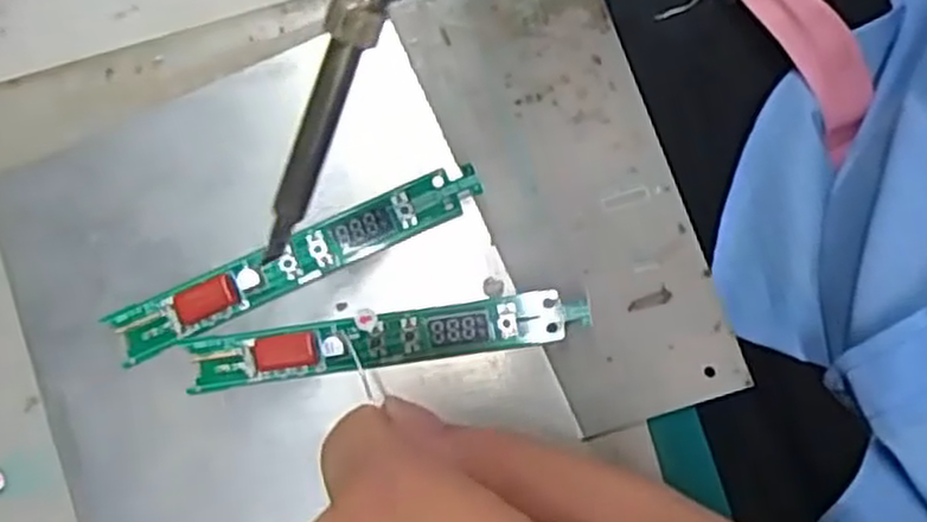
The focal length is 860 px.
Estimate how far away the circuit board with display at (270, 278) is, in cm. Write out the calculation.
Opposite edges: (123, 338), (475, 176)
Real span: about 10.8 cm
Span in pixels = sqrt((475 - 123)^2 + (338 - 176)^2) = 387 px
Distance from the camera = focal length * real span / span in pixels = 860 * 10.8 / 387 = 24.0 cm
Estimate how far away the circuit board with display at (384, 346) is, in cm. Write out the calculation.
Opposite edges: (197, 365), (590, 310)
Real span: about 10.7 cm
Span in pixels = sqrt((590 - 197)^2 + (365 - 310)^2) = 397 px
Distance from the camera = focal length * real span / span in pixels = 860 * 10.7 / 397 = 23.2 cm
